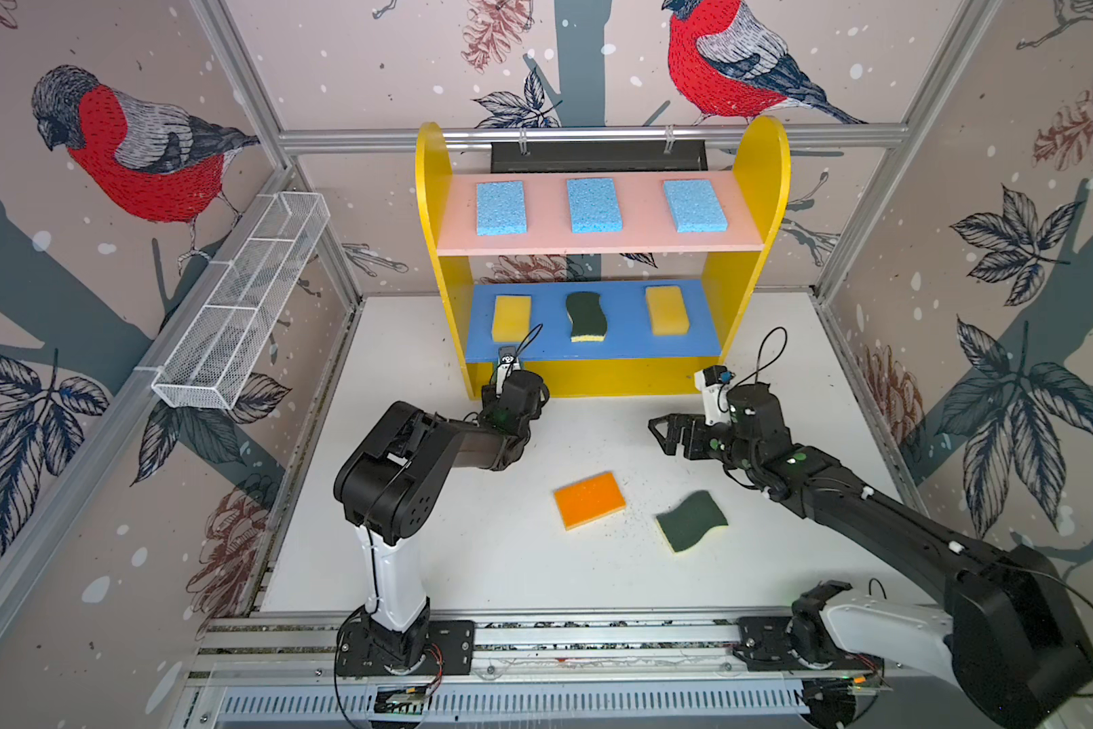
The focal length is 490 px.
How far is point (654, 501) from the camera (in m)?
0.896
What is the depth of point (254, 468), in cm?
89.8
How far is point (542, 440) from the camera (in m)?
0.972
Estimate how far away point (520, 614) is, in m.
0.785
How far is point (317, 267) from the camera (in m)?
1.137
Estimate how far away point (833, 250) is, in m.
1.184
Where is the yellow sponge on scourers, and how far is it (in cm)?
(668, 312), 97.5 cm
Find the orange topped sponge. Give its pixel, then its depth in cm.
(581, 502), 88.0 cm
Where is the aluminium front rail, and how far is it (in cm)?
(276, 648), 76.3 cm
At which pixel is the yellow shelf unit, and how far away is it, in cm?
(565, 338), 95.4 cm
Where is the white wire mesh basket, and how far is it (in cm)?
(275, 257), 86.9 cm
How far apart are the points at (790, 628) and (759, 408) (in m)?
0.372
